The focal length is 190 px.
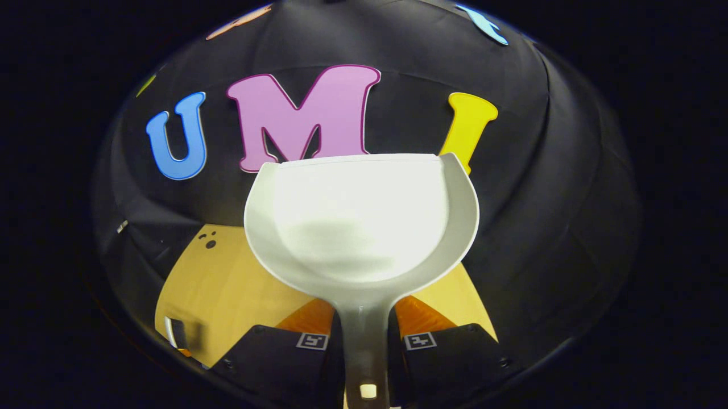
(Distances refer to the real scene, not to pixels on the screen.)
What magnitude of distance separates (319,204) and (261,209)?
0.06 metres

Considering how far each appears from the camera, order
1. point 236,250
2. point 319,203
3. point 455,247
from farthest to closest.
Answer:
point 236,250 → point 319,203 → point 455,247

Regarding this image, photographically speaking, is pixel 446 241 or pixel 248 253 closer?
pixel 446 241

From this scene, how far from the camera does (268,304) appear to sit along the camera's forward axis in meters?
0.36

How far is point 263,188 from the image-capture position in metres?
0.17

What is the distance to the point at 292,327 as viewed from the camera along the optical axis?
79mm

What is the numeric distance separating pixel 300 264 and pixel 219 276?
51.6 cm

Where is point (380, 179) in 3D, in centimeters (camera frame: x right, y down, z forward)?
(1.5, -3.3, 18.0)

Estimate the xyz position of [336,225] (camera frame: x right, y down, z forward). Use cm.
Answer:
(-2.6, 1.7, 16.9)

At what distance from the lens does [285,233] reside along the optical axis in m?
0.17

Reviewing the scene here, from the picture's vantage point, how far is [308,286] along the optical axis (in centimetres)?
12.1

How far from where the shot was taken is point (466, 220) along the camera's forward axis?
0.460ft

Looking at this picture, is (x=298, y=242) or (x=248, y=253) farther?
(x=248, y=253)

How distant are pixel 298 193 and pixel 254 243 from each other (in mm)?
78

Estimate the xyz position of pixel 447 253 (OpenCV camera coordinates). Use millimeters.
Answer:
(67, 41, 133)

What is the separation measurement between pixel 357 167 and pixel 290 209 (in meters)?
0.09

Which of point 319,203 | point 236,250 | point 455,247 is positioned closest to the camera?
point 455,247

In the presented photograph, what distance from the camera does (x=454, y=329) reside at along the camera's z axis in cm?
6.6

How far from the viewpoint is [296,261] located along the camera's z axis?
0.493 feet

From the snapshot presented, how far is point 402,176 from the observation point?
0.18 metres

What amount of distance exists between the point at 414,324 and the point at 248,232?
0.14 metres

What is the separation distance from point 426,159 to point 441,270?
12.8 centimetres

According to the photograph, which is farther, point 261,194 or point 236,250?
point 236,250
